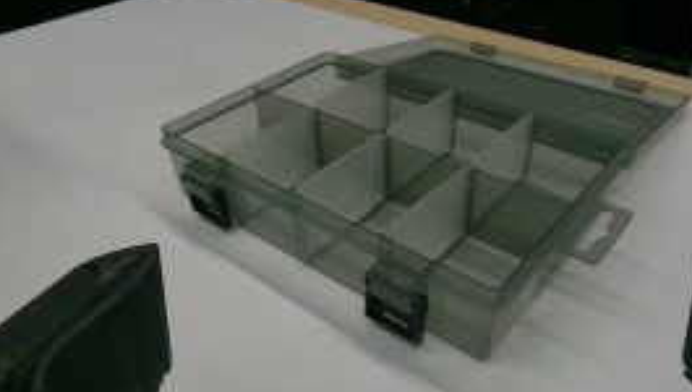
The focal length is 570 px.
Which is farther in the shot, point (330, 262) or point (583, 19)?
point (583, 19)

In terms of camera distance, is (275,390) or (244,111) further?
(244,111)

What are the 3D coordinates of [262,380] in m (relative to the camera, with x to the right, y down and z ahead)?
(-0.032, 0.071, 0.215)

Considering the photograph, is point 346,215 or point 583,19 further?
point 583,19

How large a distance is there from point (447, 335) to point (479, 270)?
0.05 meters

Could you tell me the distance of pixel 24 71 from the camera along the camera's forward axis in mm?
467

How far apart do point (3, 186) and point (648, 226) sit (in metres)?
0.35

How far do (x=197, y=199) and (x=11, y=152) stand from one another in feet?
0.50

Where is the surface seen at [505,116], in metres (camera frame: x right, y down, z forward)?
(0.086, -0.043, 0.305)

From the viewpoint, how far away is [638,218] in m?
0.28

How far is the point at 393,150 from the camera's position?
28.0 cm

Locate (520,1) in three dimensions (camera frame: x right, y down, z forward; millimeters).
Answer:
(532, -589, 1732)

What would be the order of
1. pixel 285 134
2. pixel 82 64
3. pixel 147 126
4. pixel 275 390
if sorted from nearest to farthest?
pixel 275 390 → pixel 285 134 → pixel 147 126 → pixel 82 64

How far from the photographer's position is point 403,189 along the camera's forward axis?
290 millimetres

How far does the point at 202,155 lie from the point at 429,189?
0.362ft

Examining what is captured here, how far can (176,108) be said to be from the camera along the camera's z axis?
1.338ft

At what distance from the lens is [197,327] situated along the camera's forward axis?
239 millimetres

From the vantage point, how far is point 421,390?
207mm

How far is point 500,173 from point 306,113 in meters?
0.10

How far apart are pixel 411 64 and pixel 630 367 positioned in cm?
27.8

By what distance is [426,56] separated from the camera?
0.44 metres

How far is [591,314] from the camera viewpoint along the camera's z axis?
9.20 inches

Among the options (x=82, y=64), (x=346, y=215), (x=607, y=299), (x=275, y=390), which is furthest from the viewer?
(x=82, y=64)
